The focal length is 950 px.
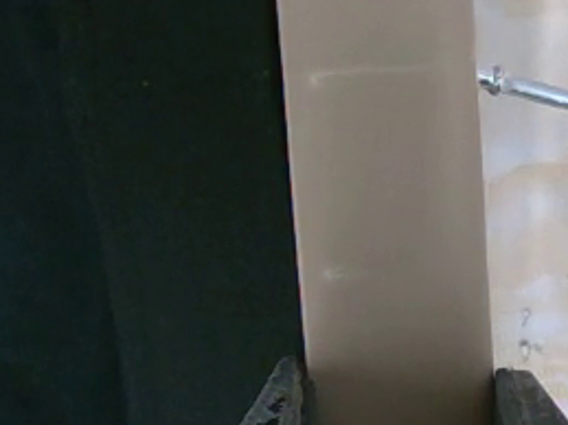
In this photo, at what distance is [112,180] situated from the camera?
218mm

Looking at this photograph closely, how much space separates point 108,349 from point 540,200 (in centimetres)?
10.0

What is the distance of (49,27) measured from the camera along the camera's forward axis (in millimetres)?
220

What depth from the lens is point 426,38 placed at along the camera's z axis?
13.3 centimetres

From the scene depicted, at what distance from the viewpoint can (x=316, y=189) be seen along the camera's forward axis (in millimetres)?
136

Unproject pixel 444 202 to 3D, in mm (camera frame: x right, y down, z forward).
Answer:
(23, -1, 134)

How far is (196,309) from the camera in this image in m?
0.212

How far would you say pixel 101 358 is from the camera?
0.217 metres

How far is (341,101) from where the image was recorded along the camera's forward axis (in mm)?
135

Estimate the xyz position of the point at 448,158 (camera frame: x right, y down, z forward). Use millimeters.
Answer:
(24, -8, 134)

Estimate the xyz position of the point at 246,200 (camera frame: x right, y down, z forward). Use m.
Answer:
(-0.007, -0.002, 0.209)

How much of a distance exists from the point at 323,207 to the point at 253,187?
2.89 inches

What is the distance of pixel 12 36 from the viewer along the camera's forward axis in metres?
0.223

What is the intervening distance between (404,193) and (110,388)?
107mm

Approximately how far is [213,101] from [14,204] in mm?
51

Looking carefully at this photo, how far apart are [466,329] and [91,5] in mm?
121

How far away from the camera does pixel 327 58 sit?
134 millimetres
